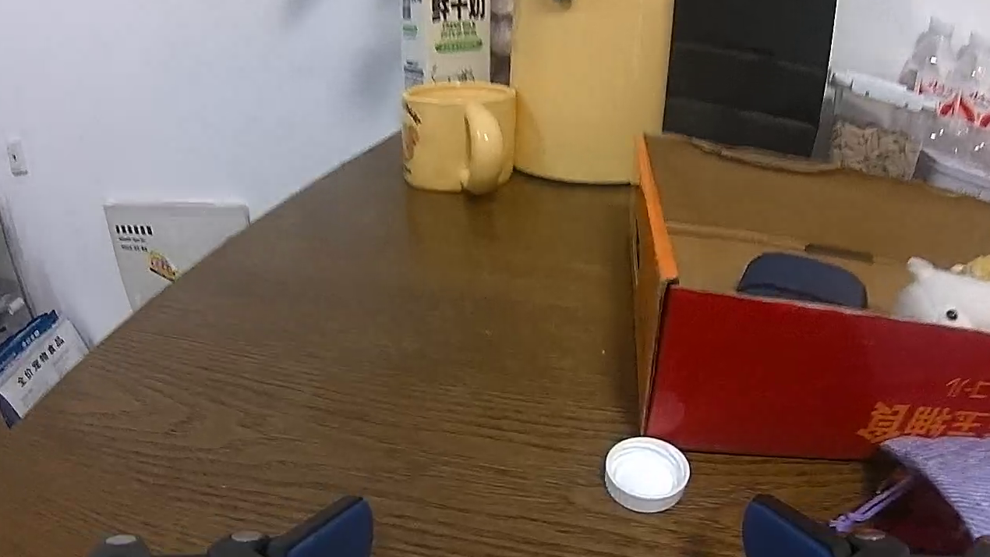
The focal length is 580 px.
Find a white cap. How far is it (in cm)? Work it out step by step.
Pixel: (647, 474)
Endpoints: (604, 475), (690, 475)
Span in pixels = 690 - 604 = 86 px
True span ~ 3.1 cm
Distance = focal length * true span / span in pixels = 580 * 3.1 / 86 = 20.9 cm
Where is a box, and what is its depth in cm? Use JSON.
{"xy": [758, 373], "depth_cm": 19.3}
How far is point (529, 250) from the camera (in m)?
0.367
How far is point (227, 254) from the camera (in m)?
0.353
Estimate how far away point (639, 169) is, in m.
0.283
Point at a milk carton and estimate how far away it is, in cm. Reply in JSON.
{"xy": [447, 15], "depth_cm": 48.5}
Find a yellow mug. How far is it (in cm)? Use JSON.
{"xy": [457, 136], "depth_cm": 41.9}
